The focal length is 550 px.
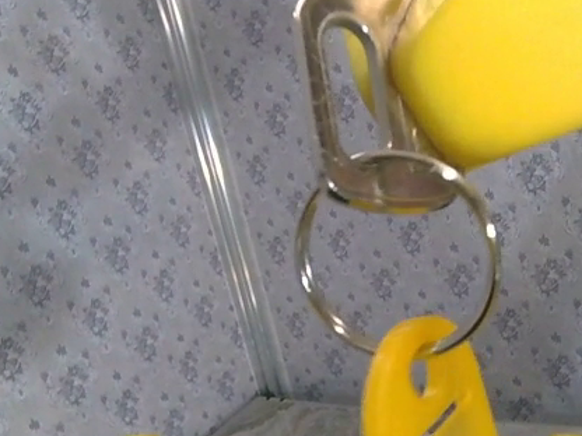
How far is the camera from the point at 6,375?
0.62 meters

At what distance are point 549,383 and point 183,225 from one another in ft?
1.85

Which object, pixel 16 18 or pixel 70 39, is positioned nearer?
pixel 16 18

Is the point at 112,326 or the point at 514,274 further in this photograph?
the point at 112,326

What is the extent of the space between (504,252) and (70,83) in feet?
1.93

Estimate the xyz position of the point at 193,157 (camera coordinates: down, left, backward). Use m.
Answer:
(-0.092, 0.148, -0.879)

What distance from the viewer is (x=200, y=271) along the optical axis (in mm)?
865

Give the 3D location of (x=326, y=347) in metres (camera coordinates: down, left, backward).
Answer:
(0.210, -0.058, -0.875)

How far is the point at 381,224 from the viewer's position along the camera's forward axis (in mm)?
764

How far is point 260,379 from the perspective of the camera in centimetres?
93.7

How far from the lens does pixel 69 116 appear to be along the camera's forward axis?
72.2cm

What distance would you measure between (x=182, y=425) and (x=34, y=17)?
1.874 ft

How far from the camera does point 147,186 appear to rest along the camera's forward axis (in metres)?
0.81

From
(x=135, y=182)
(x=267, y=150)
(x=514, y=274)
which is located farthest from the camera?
(x=267, y=150)

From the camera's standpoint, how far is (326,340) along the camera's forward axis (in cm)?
87.2

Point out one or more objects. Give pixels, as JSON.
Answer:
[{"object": "silver key", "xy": [346, 78]}, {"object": "keyring", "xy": [398, 273]}]

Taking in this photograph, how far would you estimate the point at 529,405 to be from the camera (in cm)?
69.9

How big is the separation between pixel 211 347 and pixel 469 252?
42.5cm
